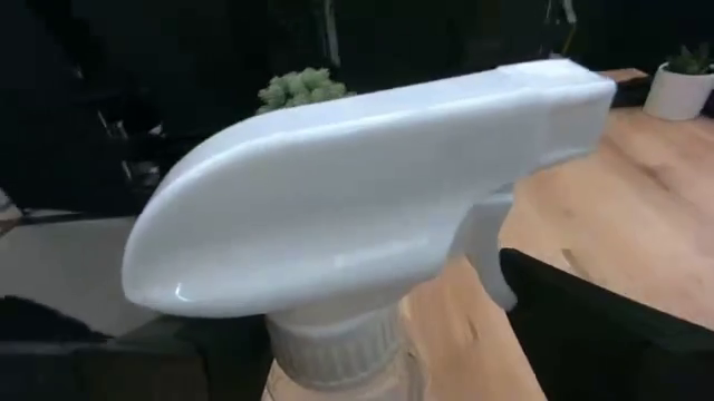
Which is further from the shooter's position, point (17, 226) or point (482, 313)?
point (17, 226)

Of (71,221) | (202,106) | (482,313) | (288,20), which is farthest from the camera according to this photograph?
(71,221)

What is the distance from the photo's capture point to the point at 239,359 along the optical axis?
0.072 m

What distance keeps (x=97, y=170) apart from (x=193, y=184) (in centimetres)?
197.2

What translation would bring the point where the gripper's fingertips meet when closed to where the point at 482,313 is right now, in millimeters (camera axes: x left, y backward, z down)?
(-106, -229, 85)

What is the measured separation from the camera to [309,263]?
6.7 centimetres

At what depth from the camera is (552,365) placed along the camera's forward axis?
0.267ft

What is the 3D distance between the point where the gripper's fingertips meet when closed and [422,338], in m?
0.244

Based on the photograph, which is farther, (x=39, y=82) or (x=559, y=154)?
(x=39, y=82)

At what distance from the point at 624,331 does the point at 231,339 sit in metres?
0.070

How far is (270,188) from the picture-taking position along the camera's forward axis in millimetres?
62

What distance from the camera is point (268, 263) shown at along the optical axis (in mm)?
66

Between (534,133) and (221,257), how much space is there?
64 millimetres

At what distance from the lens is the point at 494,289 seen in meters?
0.094

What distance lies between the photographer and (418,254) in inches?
2.78

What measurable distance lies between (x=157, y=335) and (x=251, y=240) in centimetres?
2.1

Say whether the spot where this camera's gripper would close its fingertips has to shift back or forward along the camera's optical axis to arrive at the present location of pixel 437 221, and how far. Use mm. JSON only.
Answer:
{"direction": "back", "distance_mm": 37}

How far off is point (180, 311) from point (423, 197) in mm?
49

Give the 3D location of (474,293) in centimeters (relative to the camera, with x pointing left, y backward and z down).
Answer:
(-11.5, -35.8, 9.0)

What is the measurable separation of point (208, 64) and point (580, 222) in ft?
1.970

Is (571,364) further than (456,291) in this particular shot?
No

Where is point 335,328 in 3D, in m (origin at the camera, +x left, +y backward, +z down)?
(0.005, -0.075, 0.026)

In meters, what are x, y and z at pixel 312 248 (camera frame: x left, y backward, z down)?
(0.009, -0.068, 0.009)

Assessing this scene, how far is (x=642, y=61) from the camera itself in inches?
29.25

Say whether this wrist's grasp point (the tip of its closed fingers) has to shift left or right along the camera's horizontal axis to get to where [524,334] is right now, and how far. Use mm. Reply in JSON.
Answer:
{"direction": "right", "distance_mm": 32}

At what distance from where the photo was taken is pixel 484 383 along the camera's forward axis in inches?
11.29

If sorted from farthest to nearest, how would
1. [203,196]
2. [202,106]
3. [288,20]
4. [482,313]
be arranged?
[202,106], [288,20], [482,313], [203,196]
